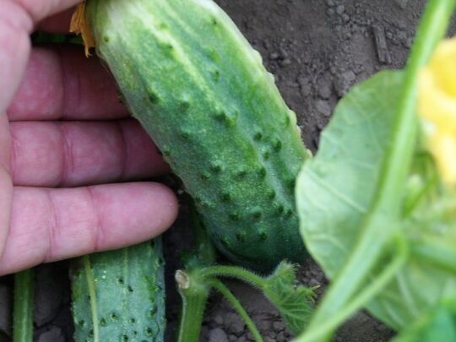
Guess how far the large green cucumber at (209, 113) is from the lens. A rough figure will do.
Answer: 36 cm
Is the separation between the cucumber leaf at (346, 169) and the camera under 60 cm?
Answer: yes
Find the distance between the spot at pixel (122, 23) and the camera. A rough figure will do.
Answer: 35 cm
What distance is the spot at pixel (8, 230) from the camera at? A rough figure will do.
Answer: 39 cm
Estimate the true distance between the cucumber leaf at (346, 169) and the large green cucumber at (209, 113). A rough figure will do.
Answer: 8 cm
